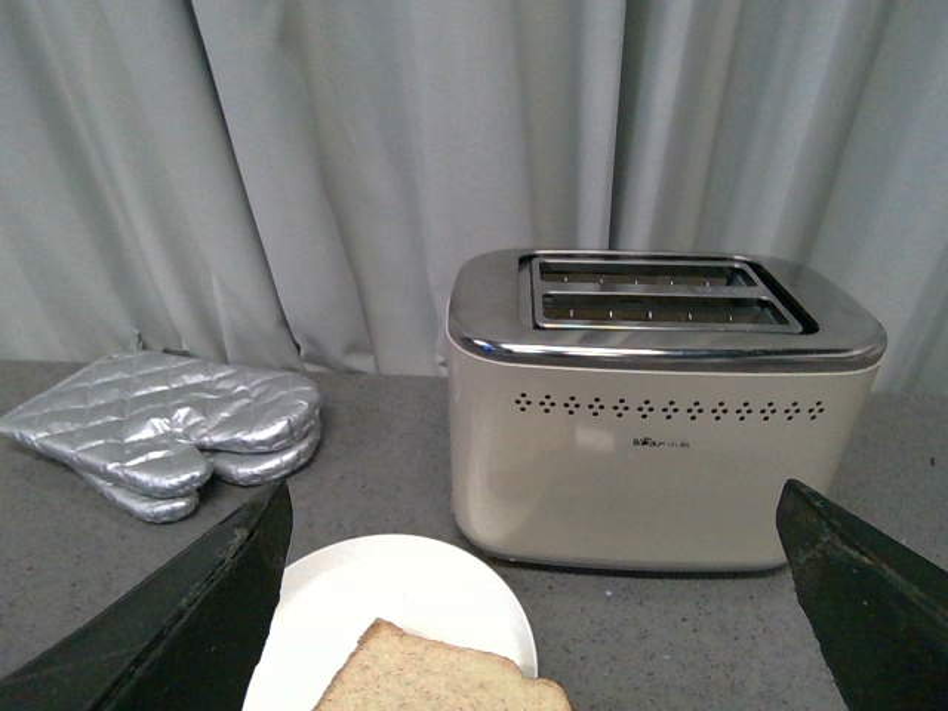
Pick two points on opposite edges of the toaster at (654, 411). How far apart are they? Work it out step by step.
Physical span ≈ 23.1 cm
Edge pixels: (450, 406), (857, 416)
Span in pixels = sqrt((857 - 450)^2 + (416 - 406)^2) = 407 px
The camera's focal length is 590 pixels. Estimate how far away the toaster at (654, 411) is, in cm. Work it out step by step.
Distance from the camera = focal length * physical span / span in pixels = 590 * 23.1 / 407 = 33.5 cm
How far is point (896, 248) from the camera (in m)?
0.526
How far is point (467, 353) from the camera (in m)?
0.326
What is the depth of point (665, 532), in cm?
37.0
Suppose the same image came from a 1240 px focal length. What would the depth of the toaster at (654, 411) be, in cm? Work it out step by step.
Distance from the camera = focal length * physical span / span in pixels = 1240 * 23.1 / 407 = 70.4 cm
